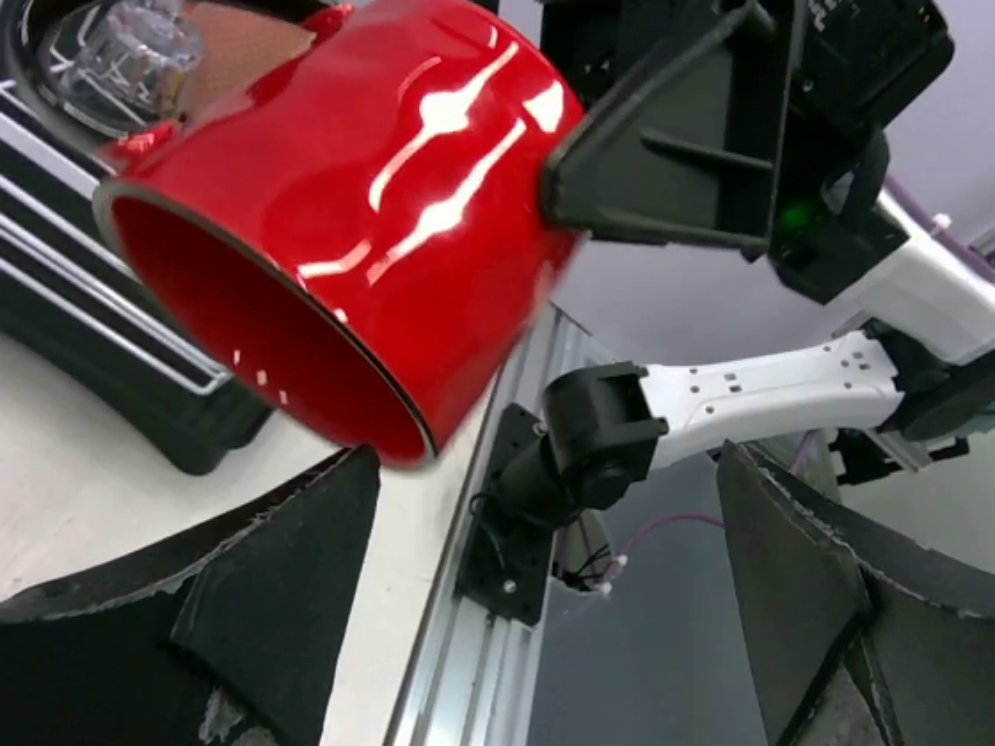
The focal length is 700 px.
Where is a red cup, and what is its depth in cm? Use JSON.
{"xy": [342, 230], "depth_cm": 12.7}
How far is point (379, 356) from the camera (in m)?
0.129
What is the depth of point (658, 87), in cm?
16.9
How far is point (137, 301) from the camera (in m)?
0.376
